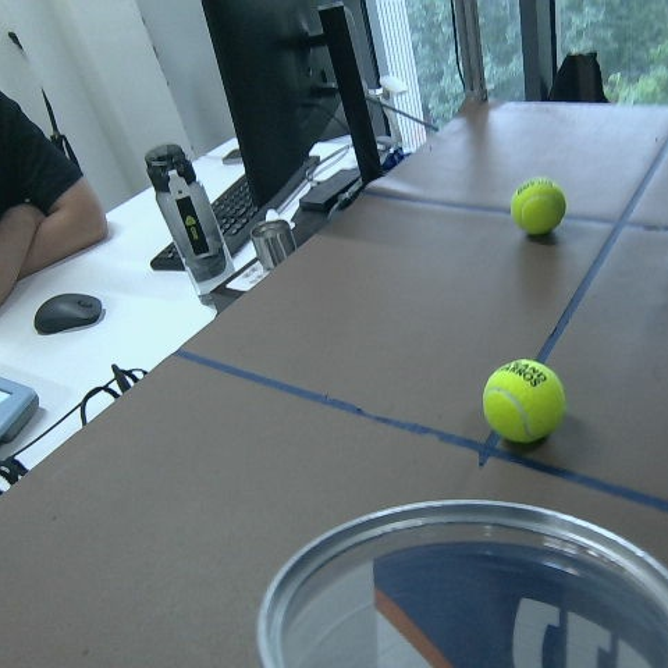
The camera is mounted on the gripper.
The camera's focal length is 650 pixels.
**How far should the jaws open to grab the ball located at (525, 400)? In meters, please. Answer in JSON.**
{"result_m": 0.065}

